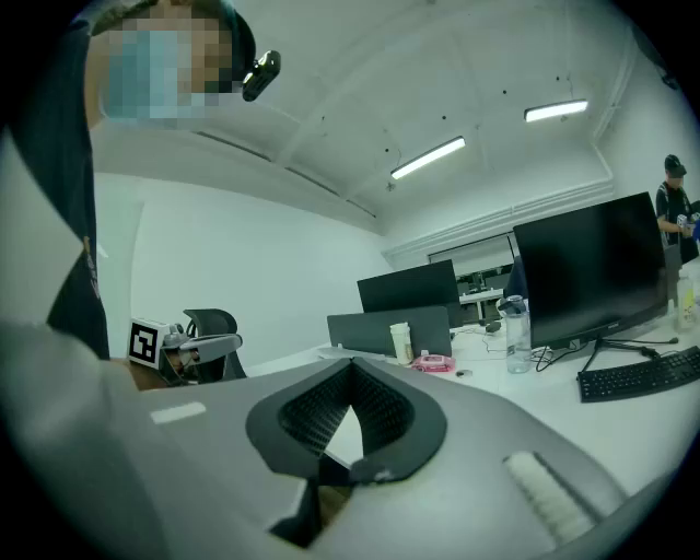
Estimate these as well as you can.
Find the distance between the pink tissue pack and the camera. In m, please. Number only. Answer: 0.594
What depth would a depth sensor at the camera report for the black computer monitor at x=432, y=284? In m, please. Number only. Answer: 0.839
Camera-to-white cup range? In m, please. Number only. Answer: 0.700
